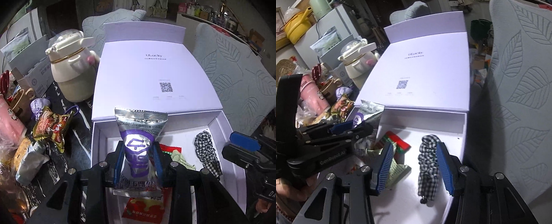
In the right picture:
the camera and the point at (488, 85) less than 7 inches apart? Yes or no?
no
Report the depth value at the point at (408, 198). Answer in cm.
That's 14.9 centimetres.
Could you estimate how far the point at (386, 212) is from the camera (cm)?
Around 13.9 centimetres.
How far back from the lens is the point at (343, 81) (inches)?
It's about 17.7 inches away.
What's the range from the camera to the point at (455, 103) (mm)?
The depth is 156 millimetres.
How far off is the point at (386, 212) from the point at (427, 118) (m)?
My estimate is 0.166 metres.
